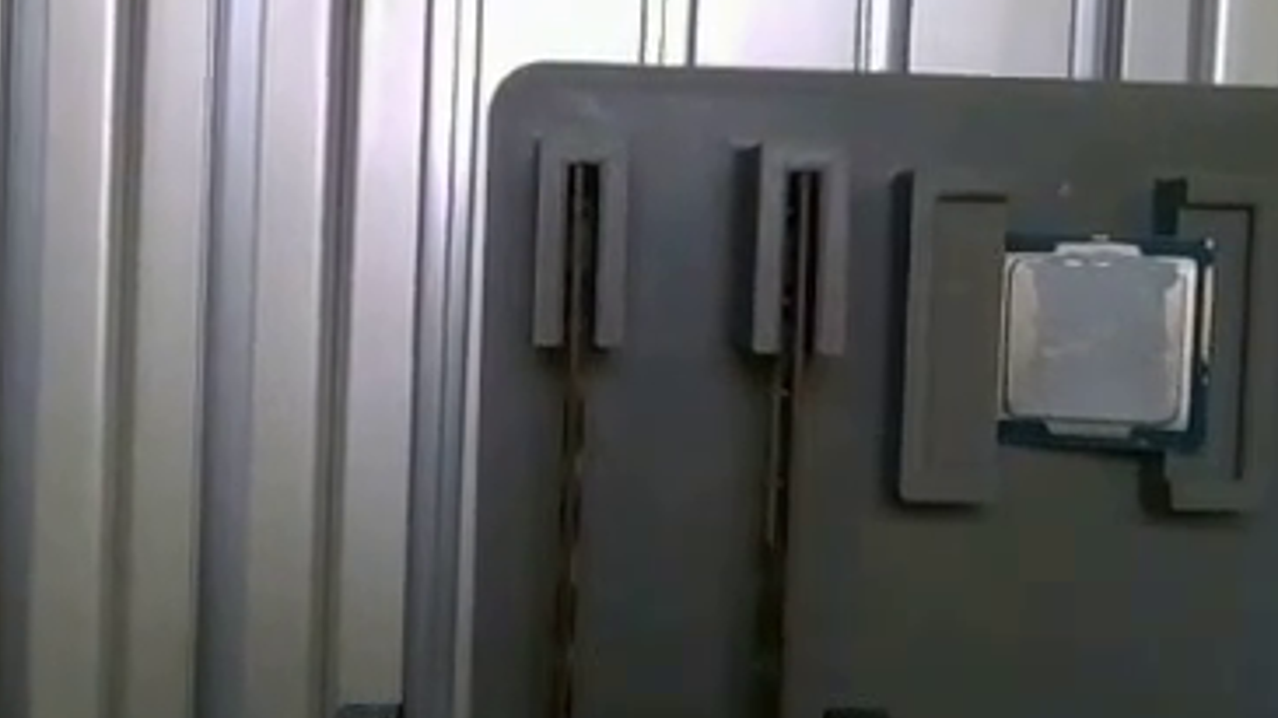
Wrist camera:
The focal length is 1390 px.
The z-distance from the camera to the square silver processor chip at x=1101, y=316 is 0.237 m.
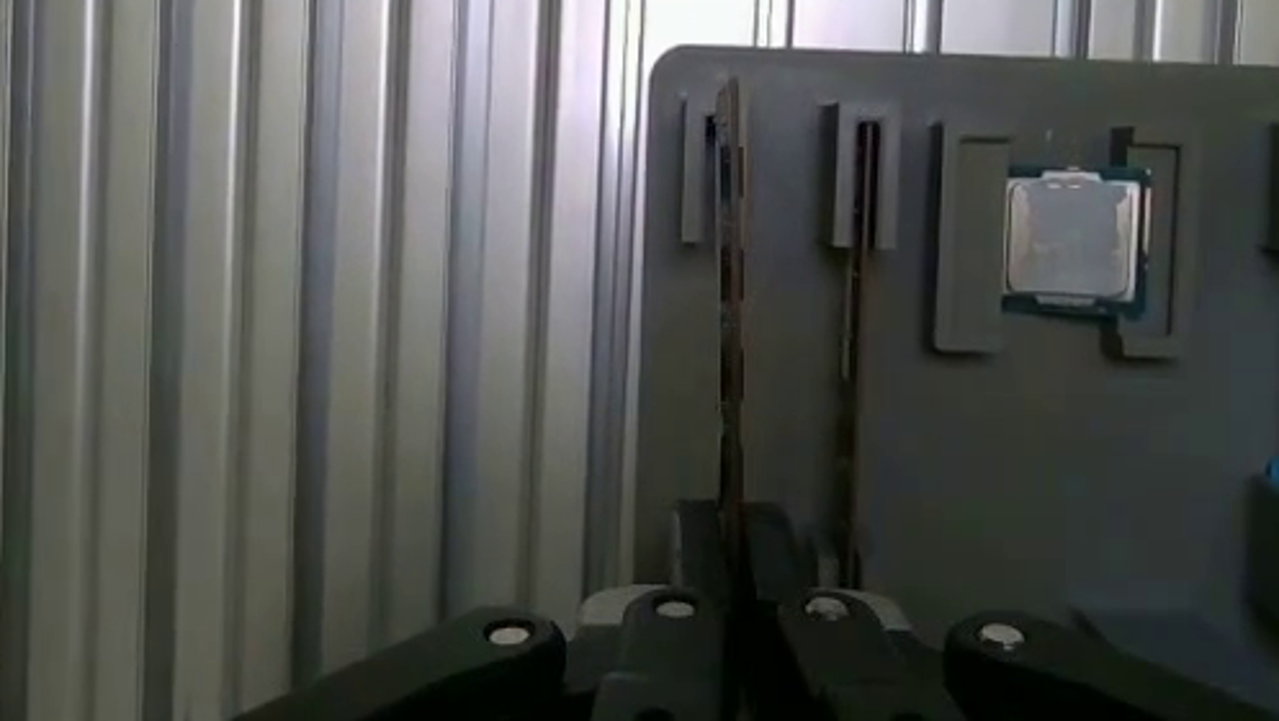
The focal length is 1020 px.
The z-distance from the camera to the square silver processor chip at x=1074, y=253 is 0.251 m.
